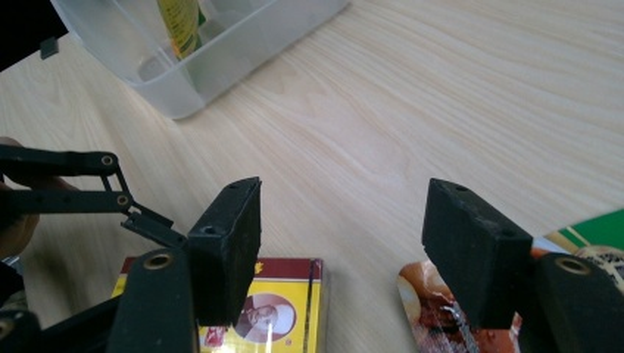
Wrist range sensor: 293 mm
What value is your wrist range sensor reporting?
My wrist range sensor is reporting 293 mm.

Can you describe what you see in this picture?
Black gripper fingers are held over a pale wood-grain table with a yellow and dark red box, some colorful packaging at the lower right, and a translucent bin holding a yellow item.

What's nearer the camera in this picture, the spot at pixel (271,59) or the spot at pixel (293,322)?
the spot at pixel (293,322)

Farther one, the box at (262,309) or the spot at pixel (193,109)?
the spot at pixel (193,109)

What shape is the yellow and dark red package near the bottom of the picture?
It is rectangular, like a box.

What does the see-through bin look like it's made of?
It looks like it is made of translucent plastic.

